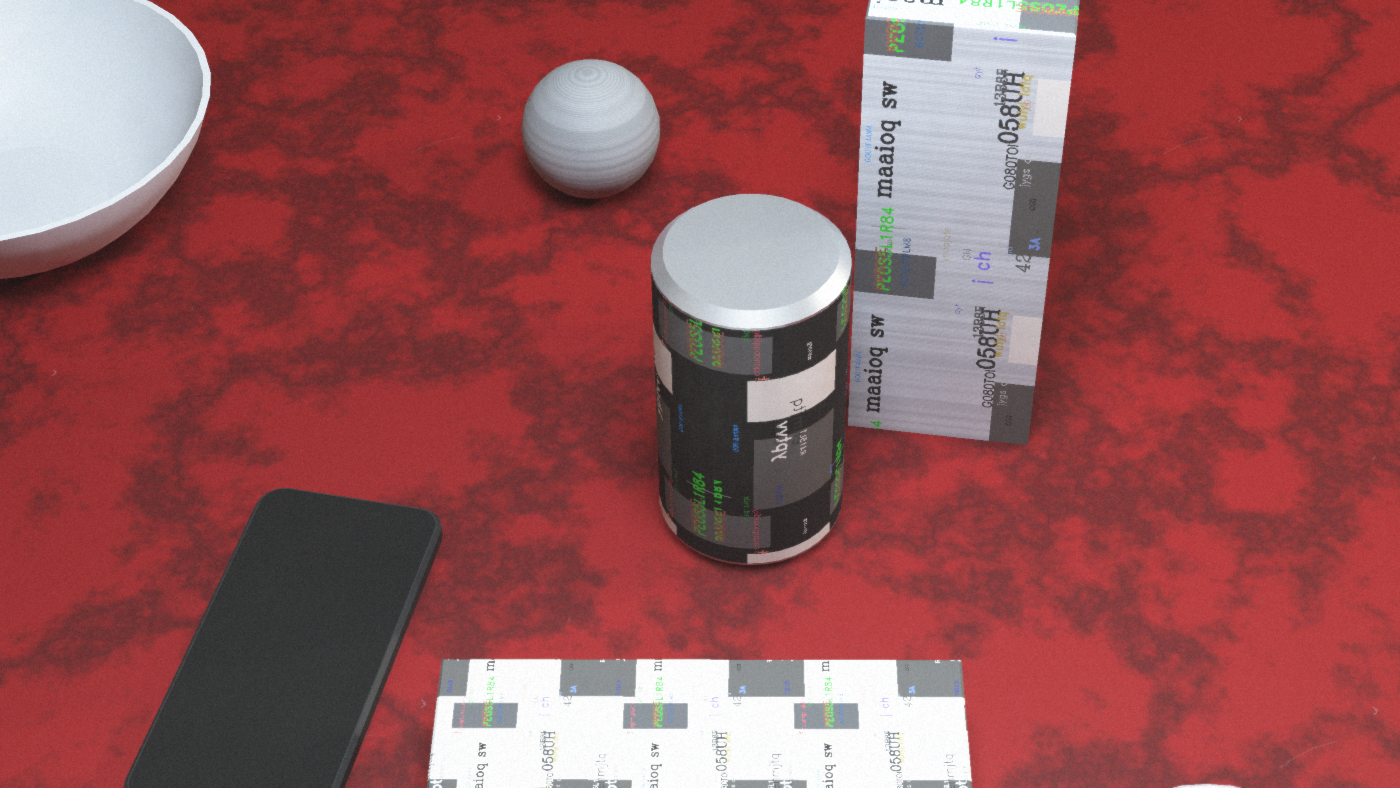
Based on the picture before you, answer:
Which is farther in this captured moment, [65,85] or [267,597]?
[65,85]

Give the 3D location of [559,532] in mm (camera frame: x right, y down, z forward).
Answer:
(-51, 50, 854)

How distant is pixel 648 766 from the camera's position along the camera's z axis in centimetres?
73.6

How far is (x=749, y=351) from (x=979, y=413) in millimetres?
142

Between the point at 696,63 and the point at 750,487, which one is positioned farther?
the point at 696,63

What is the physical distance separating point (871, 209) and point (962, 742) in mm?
188

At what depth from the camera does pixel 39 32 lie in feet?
3.33

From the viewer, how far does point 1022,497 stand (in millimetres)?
863

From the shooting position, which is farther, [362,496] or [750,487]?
[362,496]

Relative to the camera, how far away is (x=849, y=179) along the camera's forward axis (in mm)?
993

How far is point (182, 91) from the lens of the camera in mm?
984

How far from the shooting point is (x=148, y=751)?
0.78m

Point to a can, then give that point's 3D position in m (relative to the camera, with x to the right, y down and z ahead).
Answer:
(751, 376), at (0.017, -0.006, 0.771)

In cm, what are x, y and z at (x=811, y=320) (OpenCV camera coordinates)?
(3.6, -2.4, 76.2)

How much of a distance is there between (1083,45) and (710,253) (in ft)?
1.13

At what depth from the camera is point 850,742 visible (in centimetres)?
74.1

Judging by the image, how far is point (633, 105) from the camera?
3.129 feet

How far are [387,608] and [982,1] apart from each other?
0.943 ft

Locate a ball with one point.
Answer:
(590, 128)
